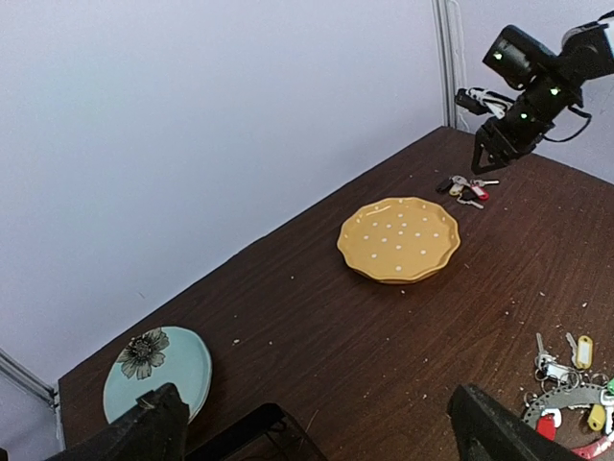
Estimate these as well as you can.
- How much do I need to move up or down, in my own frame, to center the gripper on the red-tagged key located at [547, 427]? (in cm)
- 19.8 cm down
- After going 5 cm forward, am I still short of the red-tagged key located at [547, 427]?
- Yes
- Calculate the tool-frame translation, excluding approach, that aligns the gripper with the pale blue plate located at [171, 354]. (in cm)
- 22.9 cm to the left; 25.9 cm down
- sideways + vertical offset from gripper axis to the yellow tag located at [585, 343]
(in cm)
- 34.0 cm to the right; 15.8 cm down
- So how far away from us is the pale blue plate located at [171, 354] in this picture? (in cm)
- 44.2 cm
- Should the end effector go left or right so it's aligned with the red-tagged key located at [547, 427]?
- Right
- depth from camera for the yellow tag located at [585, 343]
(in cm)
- 29.8 cm
